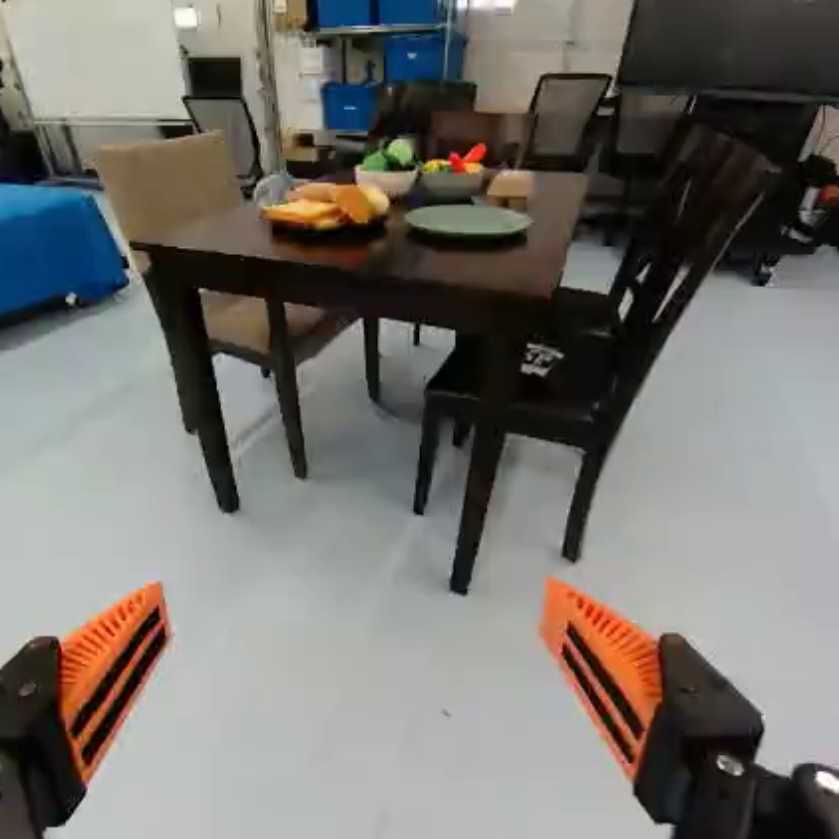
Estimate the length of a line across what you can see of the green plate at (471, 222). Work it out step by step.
Actual span ≈ 24.5 cm
Opposite edges: (408, 222), (529, 222)
Span in pixels = 529 - 408 = 121 px
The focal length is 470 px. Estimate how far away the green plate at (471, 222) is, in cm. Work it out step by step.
Distance from the camera = focal length · actual span / span in pixels = 470 · 24.5 / 121 = 95.2 cm
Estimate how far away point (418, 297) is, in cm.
75.2
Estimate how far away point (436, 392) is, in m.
1.036
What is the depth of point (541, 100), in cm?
299.2
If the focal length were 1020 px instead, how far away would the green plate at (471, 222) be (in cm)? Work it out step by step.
Distance from the camera = focal length · actual span / span in pixels = 1020 · 24.5 / 121 = 206.5 cm
